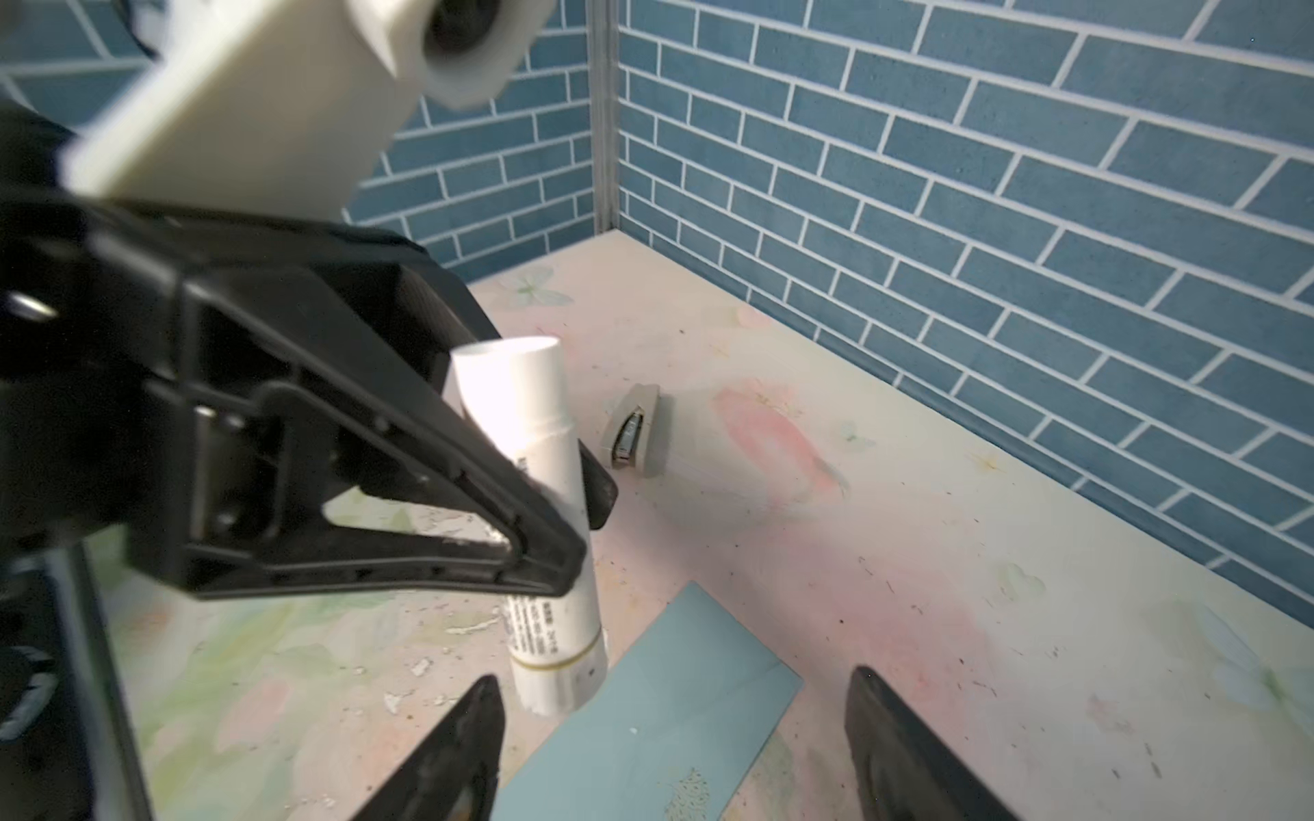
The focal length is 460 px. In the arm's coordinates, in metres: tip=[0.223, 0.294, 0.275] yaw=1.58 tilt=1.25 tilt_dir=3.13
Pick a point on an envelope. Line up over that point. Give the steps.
Envelope: at (676, 710)
Spot straight below the gripper: below the picture
Offset right in the picture ≈ 0.027 m
Offset up in the picture ≈ 0.072 m
Picture right, in the arm's axes = (cos(yaw), sin(yaw)) = (cos(1.58), sin(1.58)) = (-0.009, 1.000)
Picture up, in the arm's axes = (-sin(yaw), cos(yaw)) = (-1.000, -0.009)
Move = offset right × picture right + offset up × picture up = 0.027 × (-0.009, 1.000) + 0.072 × (-1.000, -0.009) = (-0.072, 0.026) m
Target = tip + move = (0.223, 0.294) + (-0.072, 0.026) = (0.151, 0.320) m
Distance to move = √((-0.072)² + 0.026²) = 0.077 m
Already lined up (within 0.02 m)? 0.077 ≥ 0.02, so no
